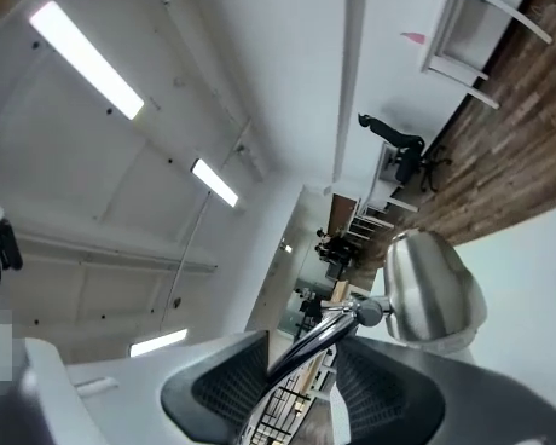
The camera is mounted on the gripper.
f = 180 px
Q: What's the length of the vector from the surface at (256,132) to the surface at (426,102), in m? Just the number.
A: 2.9
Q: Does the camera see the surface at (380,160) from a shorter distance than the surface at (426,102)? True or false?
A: false
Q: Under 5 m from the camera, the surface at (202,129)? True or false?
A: true
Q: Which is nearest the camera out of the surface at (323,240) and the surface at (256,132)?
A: surface at (256,132)
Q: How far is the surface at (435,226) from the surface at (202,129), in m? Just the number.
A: 3.4
